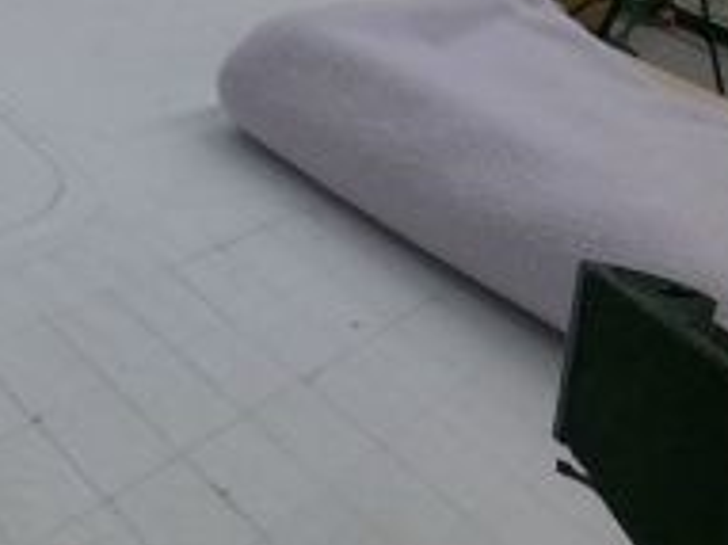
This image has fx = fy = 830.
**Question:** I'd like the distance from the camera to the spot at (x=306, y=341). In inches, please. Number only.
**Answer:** 8.2

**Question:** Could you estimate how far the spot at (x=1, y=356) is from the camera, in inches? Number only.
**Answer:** 6.7

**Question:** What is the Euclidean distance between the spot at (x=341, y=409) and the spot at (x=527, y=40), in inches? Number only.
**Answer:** 8.3

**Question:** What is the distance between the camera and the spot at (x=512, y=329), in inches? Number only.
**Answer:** 9.5

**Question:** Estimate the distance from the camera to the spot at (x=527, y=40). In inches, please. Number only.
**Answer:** 13.7

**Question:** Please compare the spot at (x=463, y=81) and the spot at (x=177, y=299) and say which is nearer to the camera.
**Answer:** spot at (x=177, y=299)

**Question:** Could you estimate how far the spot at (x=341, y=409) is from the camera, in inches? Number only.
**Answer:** 7.6

